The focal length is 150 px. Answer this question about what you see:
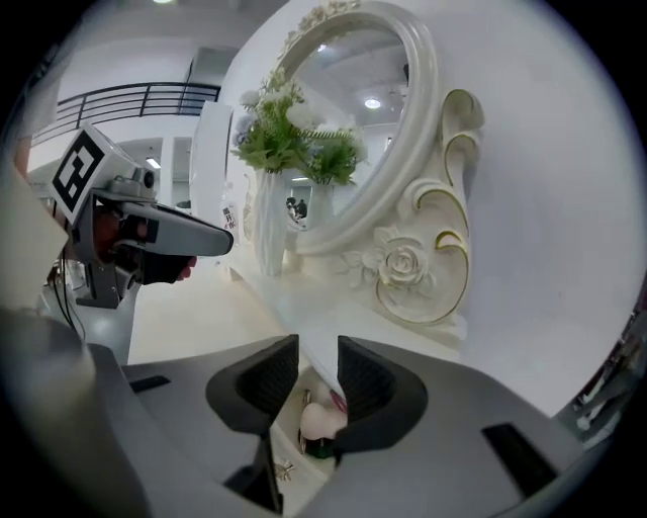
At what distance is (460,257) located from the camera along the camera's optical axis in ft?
0.444

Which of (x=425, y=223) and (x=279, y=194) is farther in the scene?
(x=279, y=194)

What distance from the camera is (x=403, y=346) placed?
17.5 centimetres

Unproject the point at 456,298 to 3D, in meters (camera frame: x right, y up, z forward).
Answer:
(0.163, -0.044, 0.144)

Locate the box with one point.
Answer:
(279, 445)

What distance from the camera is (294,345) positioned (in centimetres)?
9.3

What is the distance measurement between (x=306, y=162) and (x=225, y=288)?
0.404 metres

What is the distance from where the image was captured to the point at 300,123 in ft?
0.590

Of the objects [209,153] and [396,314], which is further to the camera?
[209,153]

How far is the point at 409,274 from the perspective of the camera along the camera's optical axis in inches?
6.68

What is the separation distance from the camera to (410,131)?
134 millimetres

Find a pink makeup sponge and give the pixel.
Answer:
(320, 415)

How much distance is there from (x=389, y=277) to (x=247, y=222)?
48.2 centimetres

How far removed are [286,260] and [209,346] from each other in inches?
9.78

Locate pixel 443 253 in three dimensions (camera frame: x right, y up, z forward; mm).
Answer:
(146, 10, 151)

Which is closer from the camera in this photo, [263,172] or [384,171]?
[384,171]

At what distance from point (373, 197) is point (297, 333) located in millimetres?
208

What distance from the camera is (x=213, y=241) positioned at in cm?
12.6

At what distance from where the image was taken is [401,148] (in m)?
0.148
